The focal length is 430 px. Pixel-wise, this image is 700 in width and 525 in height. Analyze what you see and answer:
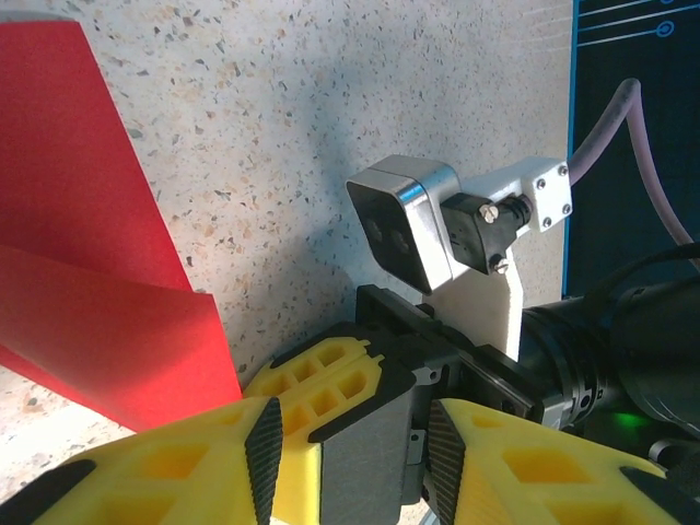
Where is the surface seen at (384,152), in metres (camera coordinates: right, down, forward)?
(0.018, -0.058, 0.225)

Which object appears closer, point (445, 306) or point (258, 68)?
point (258, 68)

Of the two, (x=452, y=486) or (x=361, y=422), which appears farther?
(x=361, y=422)

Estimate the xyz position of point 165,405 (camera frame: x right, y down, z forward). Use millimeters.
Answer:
(-59, 46, 136)

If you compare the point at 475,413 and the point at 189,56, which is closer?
the point at 475,413

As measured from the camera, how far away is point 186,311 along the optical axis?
139 mm

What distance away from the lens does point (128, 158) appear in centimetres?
12.0

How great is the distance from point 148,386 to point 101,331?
0.082 ft

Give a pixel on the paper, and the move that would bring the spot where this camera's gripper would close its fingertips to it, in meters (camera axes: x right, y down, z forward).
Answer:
[89, 275], offset (-0.069, -0.031, 0.017)

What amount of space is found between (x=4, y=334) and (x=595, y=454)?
122 millimetres

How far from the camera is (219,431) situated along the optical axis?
2.84 inches

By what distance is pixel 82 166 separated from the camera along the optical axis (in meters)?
0.110

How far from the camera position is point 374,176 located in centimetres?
15.0

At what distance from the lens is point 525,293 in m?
0.464

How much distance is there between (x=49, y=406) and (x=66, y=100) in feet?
0.262

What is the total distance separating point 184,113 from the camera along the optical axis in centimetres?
13.5

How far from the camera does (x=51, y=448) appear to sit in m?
0.114

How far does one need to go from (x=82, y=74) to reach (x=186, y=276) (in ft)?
0.208
